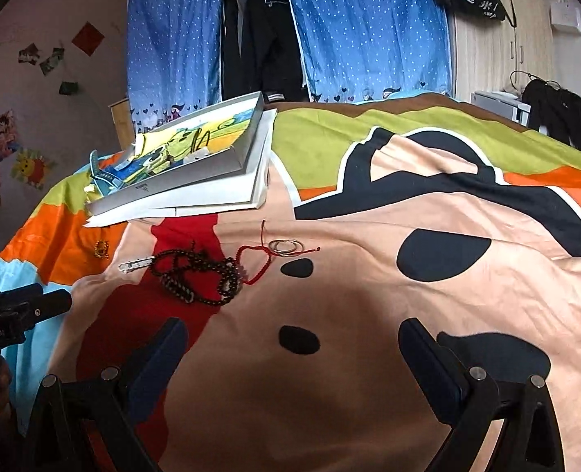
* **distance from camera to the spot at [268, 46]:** 883 mm
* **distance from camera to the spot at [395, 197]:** 292 mm
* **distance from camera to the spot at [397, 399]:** 116 mm
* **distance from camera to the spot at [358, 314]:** 179 mm
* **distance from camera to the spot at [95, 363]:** 140 mm
